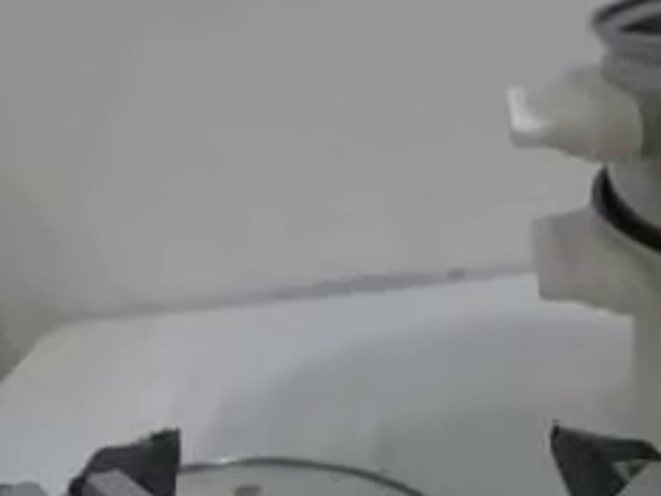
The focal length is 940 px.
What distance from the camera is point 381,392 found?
0.56 m

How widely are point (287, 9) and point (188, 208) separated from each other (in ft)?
0.56

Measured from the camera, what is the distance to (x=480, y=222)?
708mm

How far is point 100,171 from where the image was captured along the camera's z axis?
717 millimetres

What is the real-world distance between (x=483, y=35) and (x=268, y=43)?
0.510 ft

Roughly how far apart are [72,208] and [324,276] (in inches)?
8.07

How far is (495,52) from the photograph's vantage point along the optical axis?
66.7 cm

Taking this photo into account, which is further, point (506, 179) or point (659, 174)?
point (506, 179)

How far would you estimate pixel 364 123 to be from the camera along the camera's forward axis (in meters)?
0.69

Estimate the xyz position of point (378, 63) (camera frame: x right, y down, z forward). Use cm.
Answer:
(3.5, -13.4, 67.5)

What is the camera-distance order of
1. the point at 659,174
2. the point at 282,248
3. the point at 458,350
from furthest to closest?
the point at 282,248 > the point at 458,350 > the point at 659,174

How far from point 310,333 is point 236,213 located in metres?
0.12

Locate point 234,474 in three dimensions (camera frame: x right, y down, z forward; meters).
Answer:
(-0.050, 0.117, 0.484)

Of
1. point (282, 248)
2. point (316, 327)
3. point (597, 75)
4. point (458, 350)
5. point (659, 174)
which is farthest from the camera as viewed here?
point (282, 248)

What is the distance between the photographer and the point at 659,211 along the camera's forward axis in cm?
31.3

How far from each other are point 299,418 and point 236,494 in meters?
0.09

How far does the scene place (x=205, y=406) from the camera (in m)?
0.58

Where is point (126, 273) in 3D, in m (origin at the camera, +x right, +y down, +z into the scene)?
(-0.163, 0.020, 0.742)

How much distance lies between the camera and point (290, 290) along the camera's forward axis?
0.73 metres

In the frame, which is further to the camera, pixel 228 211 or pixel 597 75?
pixel 228 211

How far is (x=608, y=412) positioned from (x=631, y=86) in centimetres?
24.4

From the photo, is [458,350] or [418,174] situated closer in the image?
[458,350]

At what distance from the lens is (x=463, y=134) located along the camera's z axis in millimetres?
688
